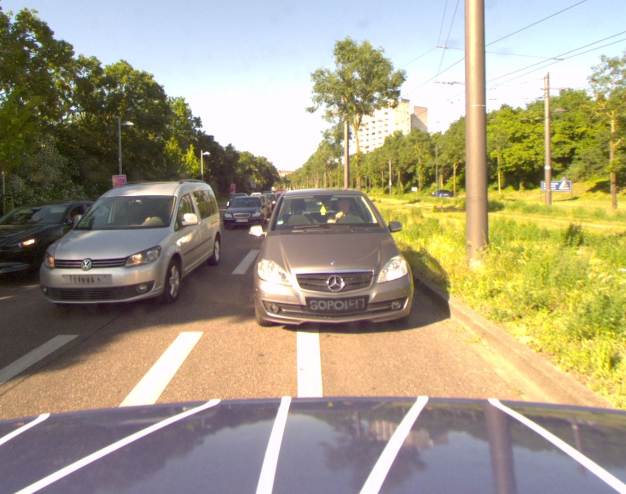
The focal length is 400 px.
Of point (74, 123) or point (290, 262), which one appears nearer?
point (290, 262)

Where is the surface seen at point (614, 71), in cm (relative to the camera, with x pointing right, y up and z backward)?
(1413, 837, -1916)

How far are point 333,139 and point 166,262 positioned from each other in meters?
27.4

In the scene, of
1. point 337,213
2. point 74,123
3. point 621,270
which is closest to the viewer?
point 337,213

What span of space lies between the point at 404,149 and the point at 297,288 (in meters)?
49.5

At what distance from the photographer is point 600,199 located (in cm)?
3866

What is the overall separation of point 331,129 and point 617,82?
18.2 metres

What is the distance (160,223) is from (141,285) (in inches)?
86.5

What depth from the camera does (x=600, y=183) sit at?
42.8m

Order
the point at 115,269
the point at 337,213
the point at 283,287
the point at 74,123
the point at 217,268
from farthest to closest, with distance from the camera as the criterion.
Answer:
the point at 74,123 > the point at 217,268 > the point at 337,213 > the point at 115,269 > the point at 283,287

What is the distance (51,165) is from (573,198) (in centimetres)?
4567

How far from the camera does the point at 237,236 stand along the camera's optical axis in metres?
15.5

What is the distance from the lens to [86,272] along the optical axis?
4.91 meters

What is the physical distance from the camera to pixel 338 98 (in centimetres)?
1706

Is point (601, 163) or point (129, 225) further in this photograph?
point (601, 163)

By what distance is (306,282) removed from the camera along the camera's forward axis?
13.9ft

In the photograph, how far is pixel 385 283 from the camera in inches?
172

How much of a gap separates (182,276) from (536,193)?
5091 cm

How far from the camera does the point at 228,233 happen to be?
16715 mm

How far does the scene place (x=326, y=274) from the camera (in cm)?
429

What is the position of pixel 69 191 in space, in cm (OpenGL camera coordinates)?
(-1523, 344, -2382)

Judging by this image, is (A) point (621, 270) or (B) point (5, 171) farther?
(B) point (5, 171)

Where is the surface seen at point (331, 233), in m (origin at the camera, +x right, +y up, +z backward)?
(0.24, 0.21, -5.88)
